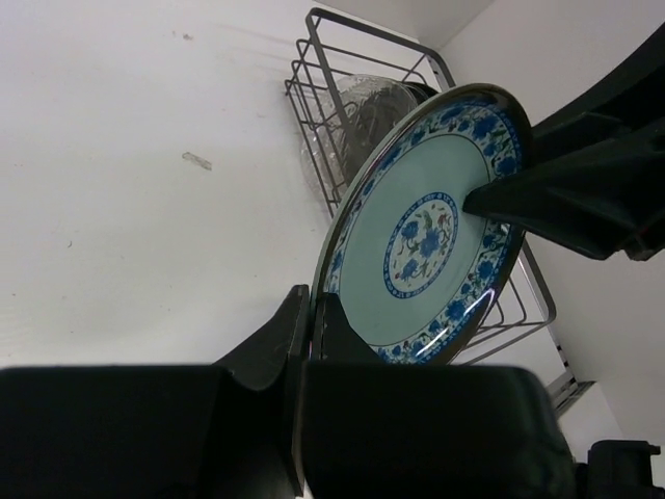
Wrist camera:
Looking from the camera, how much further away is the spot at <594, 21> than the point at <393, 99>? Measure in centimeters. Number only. 22.0
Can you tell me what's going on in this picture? Black gripper fingers are holding a patterned plate next to a dark wire rack on a white surface.
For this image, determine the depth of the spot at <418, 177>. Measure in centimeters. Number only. 17.3
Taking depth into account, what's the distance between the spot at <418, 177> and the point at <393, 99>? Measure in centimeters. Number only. 31.2
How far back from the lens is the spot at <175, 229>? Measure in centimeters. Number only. 37.1
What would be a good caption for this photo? A robotic gripper handles a floral plate beside a wire rack.
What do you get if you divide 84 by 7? 12
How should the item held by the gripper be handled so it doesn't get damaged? Gently, with a steady grip
